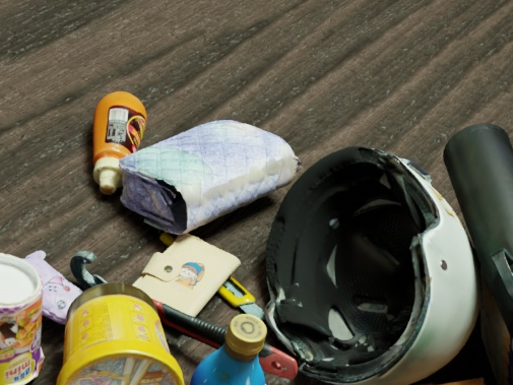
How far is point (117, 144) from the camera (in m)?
1.114
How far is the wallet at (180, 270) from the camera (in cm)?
102.8
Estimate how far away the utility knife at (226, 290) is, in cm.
106.0
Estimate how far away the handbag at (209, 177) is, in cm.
111.3
